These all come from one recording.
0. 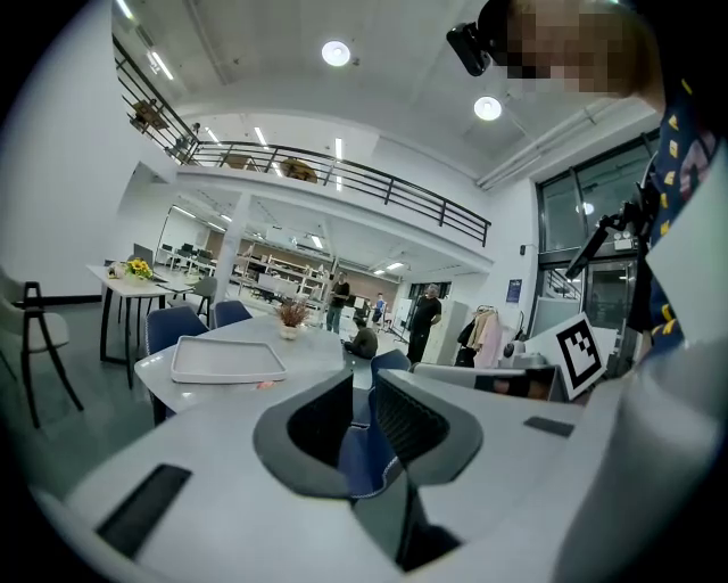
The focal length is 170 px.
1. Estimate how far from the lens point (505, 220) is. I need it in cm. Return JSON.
{"estimate_cm": 313}
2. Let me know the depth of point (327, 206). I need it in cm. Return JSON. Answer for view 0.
{"estimate_cm": 288}
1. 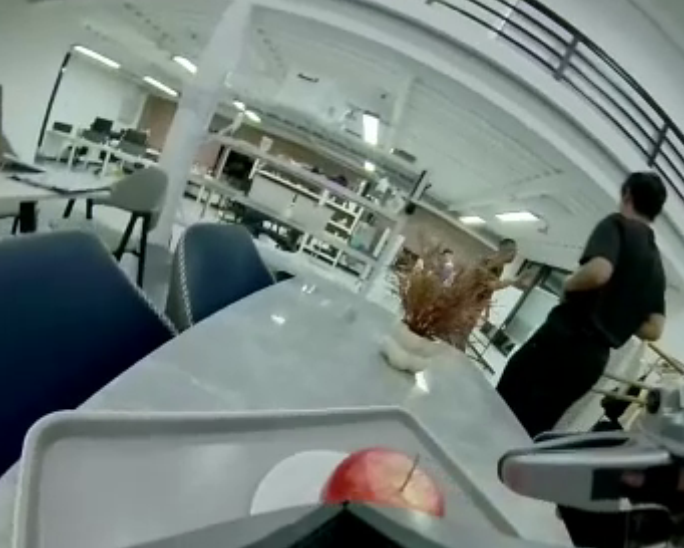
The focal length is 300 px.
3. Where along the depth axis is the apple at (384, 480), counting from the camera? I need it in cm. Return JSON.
{"estimate_cm": 15}
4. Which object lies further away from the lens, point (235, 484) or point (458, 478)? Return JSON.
{"estimate": "point (458, 478)"}
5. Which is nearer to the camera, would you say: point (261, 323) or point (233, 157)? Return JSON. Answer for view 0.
{"estimate": "point (261, 323)"}
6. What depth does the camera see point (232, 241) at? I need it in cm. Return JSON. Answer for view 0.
{"estimate_cm": 263}
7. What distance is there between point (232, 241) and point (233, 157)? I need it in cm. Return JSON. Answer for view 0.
{"estimate_cm": 226}
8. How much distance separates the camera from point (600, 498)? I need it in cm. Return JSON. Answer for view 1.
{"estimate_cm": 10}
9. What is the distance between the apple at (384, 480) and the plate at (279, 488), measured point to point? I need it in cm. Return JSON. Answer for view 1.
{"estimate_cm": 10}
